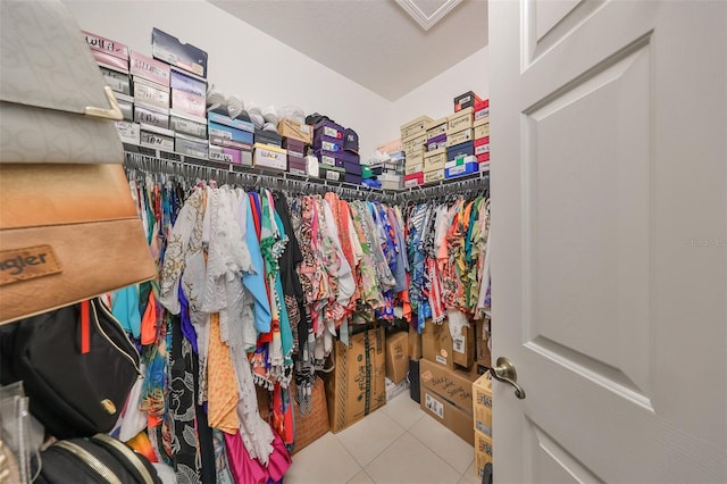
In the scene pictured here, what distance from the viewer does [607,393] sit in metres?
0.46

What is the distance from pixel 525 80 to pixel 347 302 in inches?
49.6

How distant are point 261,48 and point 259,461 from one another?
2554 millimetres

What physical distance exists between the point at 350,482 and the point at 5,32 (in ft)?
6.29

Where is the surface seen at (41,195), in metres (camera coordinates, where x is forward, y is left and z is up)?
(0.31, 0.42, 0.06)

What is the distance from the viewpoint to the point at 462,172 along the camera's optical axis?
1688 millimetres

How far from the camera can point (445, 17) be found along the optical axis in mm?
1626

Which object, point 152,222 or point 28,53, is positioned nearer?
point 28,53

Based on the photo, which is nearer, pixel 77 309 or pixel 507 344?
pixel 77 309

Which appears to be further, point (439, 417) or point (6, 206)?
point (439, 417)

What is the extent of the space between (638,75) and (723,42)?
3.7 inches

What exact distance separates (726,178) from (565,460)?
0.62 meters

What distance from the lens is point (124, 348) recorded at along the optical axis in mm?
466

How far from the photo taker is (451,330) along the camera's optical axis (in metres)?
1.69

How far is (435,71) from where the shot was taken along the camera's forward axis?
211 centimetres

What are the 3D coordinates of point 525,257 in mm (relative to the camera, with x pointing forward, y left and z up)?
(627, -421, -40)

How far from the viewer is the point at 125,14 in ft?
4.13

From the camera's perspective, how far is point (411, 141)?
204 centimetres

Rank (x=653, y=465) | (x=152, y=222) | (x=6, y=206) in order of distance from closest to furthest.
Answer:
1. (x=6, y=206)
2. (x=653, y=465)
3. (x=152, y=222)

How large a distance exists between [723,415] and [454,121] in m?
1.81

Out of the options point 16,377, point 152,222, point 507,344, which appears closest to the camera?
point 16,377

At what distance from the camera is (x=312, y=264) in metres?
1.38

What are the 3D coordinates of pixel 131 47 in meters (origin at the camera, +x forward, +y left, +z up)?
(1.29, 1.24, 1.04)
